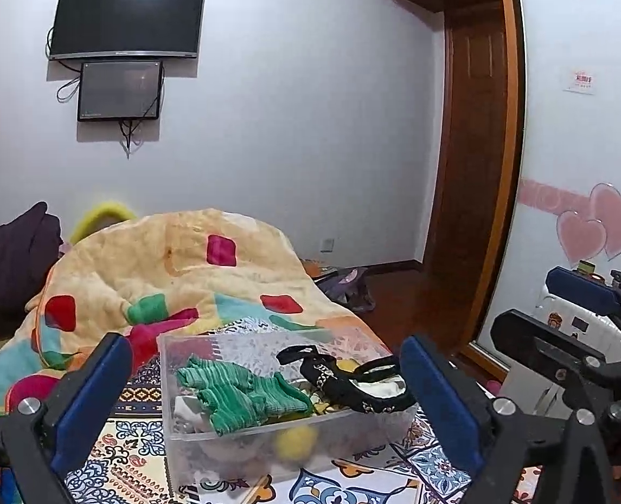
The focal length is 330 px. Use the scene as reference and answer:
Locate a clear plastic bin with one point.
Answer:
(180, 450)

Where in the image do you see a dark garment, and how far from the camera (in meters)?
[20,255], 0.633 meters

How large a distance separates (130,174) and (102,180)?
0.482 ft

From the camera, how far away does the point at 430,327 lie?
5.837 feet

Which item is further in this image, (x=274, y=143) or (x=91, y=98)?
(x=274, y=143)

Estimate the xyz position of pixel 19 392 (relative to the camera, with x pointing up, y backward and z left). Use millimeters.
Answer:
(-242, -354, 467)

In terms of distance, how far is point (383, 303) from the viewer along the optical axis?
6.586 ft

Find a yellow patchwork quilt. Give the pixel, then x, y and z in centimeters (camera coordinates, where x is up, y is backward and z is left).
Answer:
(186,283), at (-7.4, -73.7, 28.7)

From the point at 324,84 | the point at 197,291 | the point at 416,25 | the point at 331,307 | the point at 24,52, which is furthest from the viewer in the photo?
the point at 416,25

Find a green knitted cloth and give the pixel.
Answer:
(244, 393)

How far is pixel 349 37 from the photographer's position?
1719 millimetres

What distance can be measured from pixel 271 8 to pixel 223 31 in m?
0.32

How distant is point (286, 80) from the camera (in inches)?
64.42

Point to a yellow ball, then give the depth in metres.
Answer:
(294, 441), 0.251 metres

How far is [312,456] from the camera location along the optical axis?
0.27 meters

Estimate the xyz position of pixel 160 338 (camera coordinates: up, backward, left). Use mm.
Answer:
(-97, -330, 161)

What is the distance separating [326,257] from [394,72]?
4.371 feet

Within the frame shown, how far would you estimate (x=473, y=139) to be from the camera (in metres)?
1.97

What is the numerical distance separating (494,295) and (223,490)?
142.6cm

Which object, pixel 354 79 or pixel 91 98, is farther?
pixel 354 79

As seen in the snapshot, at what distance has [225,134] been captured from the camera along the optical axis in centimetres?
158.6

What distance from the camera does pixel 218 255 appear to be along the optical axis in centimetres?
86.8
